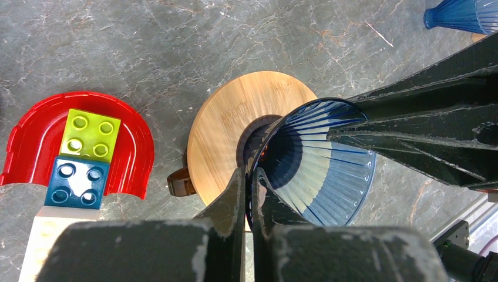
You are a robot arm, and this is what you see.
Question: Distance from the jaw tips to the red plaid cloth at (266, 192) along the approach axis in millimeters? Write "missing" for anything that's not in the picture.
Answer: missing

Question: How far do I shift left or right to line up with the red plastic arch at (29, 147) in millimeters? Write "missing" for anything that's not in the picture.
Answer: 158 mm to the left

